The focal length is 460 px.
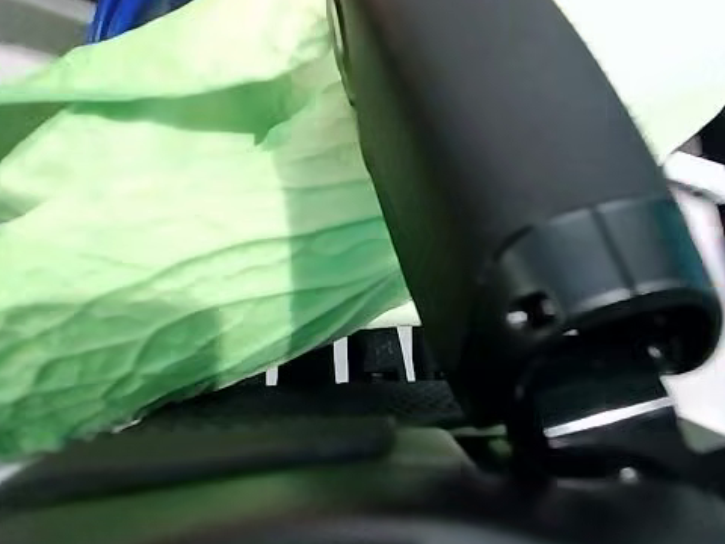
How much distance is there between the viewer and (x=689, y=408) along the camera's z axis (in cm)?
108.6

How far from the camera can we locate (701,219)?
1224 mm

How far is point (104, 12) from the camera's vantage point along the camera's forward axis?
0.32 m

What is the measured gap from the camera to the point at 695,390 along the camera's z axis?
110.6cm
